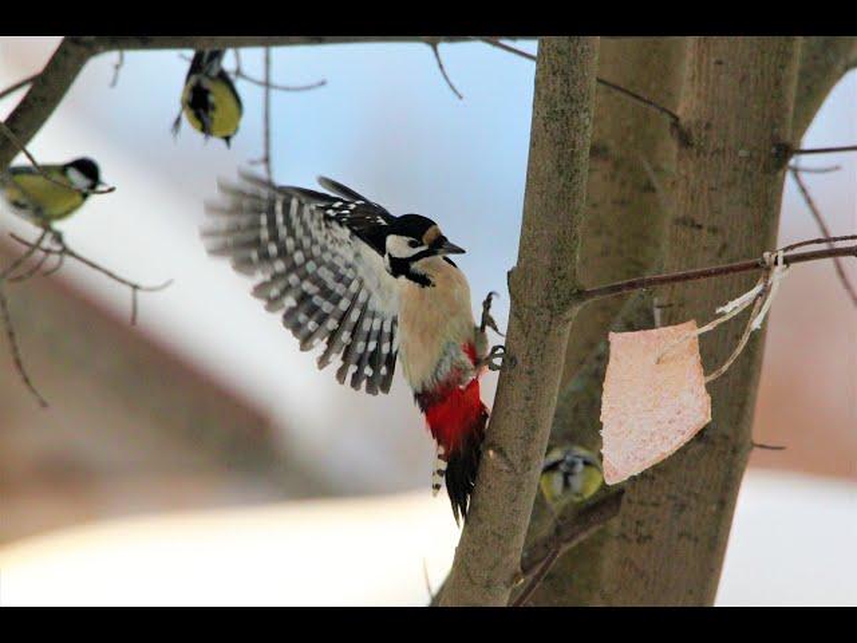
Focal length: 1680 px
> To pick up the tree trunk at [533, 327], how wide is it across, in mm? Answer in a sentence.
Edge to edge, the tree trunk at [533, 327] spans 41mm.
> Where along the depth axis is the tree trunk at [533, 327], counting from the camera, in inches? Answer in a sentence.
The distance between the lens and the tree trunk at [533, 327] is 48.2in.
